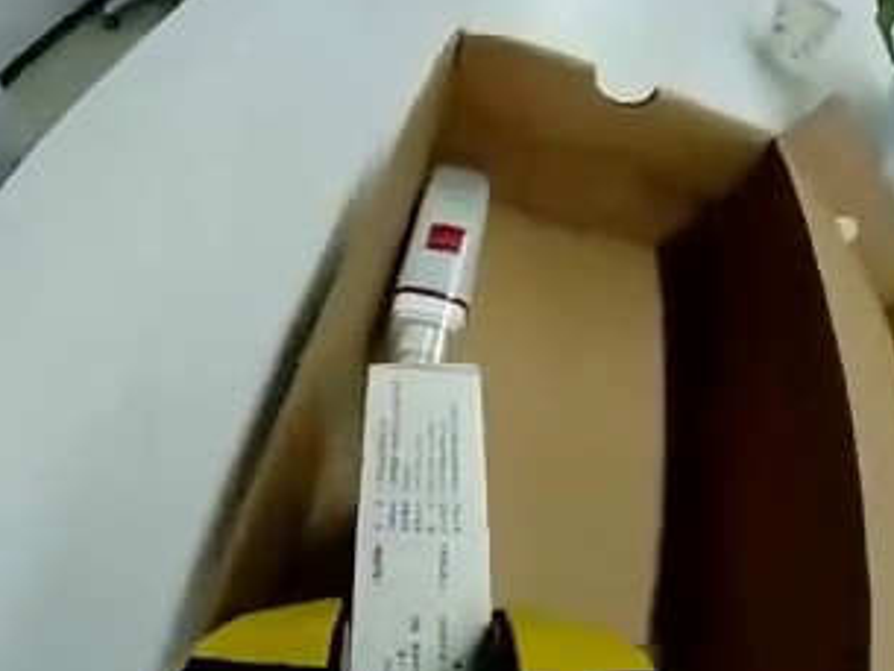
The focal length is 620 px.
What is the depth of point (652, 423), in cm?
24.3
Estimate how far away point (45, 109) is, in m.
1.43
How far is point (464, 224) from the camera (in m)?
0.25
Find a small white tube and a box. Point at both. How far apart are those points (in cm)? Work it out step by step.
Small white tube: pixel (432, 297), depth ~ 22.6 cm
Box: pixel (737, 467), depth ~ 19.9 cm
Difference in the image plane ~ 12.6 cm
Depth difference = 22.6 - 19.9 = 2.7 cm
Straight-line distance = sqrt(difference in the image plane**2 + depth difference**2) = sqrt(12.6**2 + 2.7**2) = 12.9 cm
